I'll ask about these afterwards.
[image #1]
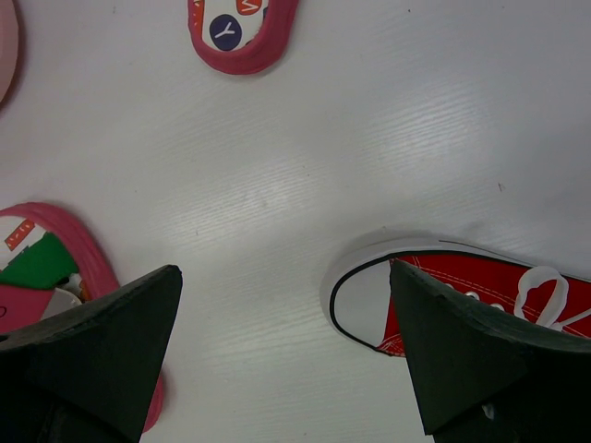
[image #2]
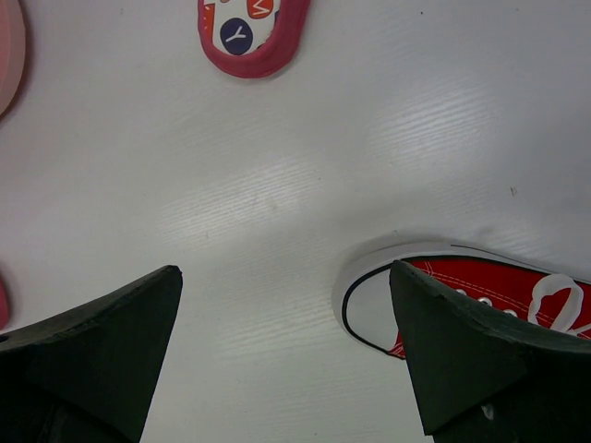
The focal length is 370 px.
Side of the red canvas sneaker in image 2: right.
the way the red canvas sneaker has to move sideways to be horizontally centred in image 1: left.
